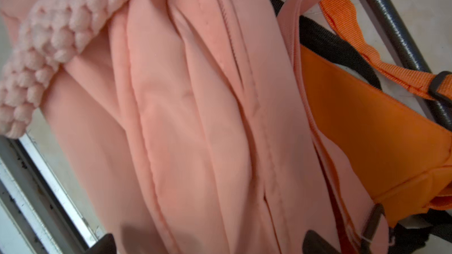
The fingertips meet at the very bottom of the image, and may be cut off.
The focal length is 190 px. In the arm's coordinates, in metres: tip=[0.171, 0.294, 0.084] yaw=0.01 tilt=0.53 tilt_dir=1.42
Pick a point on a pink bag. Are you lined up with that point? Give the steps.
Pink bag: pixel (172, 102)
Spot straight below the gripper: (206, 247)
Error right in the image ≈ -0.017 m
Error up in the image ≈ 0.065 m
Image right, in the arm's axes = (cos(yaw), sin(yaw)) = (cos(0.01), sin(0.01)) = (1.000, 0.010)
Image up, in the arm's axes = (-sin(yaw), cos(yaw)) = (-0.010, 1.000)
Move = error right * image right + error up * image up = -0.017 * (1.000, 0.010) + 0.065 * (-0.010, 1.000) = (-0.018, 0.065) m
New position = tip + move = (0.171, 0.294) + (-0.018, 0.065) = (0.153, 0.359) m
Length of the move = sqrt((-0.018)^2 + 0.065^2) = 0.067 m
Lined up (within 0.02 m)? 0.067 >= 0.02, so no
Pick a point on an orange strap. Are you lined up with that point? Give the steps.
Orange strap: pixel (337, 5)
Spot straight below the gripper: (206, 247)
Error right in the image ≈ 0.126 m
Error up in the image ≈ 0.171 m
Image right, in the arm's axes = (cos(yaw), sin(yaw)) = (cos(0.01), sin(0.01)) = (1.000, 0.010)
Image up, in the arm's axes = (-sin(yaw), cos(yaw)) = (-0.010, 1.000)
Move = error right * image right + error up * image up = 0.126 * (1.000, 0.010) + 0.171 * (-0.010, 1.000) = (0.124, 0.172) m
New position = tip + move = (0.171, 0.294) + (0.124, 0.172) = (0.295, 0.466) m
Length of the move = sqrt(0.124^2 + 0.172^2) = 0.212 m
Lined up (within 0.02 m)? 0.212 >= 0.02, so no
